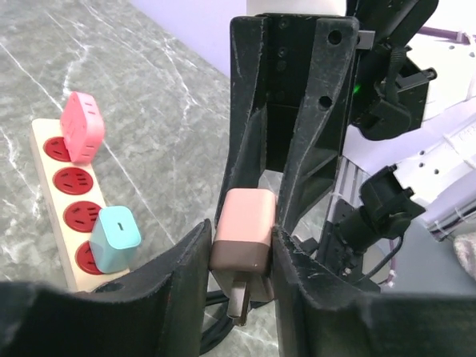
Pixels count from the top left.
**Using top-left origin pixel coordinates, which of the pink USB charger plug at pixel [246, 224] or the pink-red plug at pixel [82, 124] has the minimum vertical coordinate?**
the pink-red plug

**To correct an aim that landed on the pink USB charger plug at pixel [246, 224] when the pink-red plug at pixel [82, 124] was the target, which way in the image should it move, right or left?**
left

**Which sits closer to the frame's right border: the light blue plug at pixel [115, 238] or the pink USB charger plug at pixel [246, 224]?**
the pink USB charger plug

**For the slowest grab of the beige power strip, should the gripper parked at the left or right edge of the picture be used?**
right

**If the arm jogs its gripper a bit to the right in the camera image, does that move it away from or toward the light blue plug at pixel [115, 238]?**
away from

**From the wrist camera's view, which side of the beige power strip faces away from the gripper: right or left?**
left

